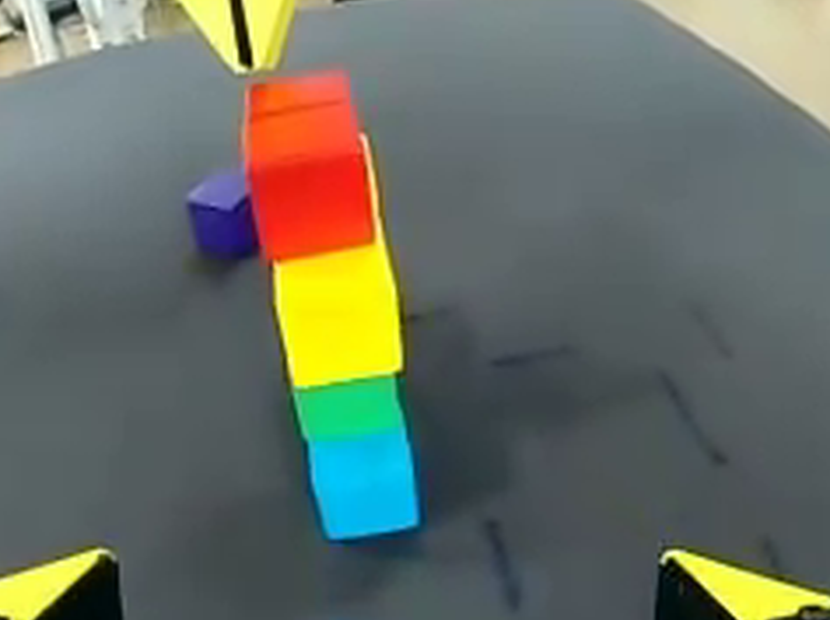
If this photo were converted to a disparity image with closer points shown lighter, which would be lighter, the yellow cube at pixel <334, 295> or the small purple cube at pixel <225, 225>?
the yellow cube
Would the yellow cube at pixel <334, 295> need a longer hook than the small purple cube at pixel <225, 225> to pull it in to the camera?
no
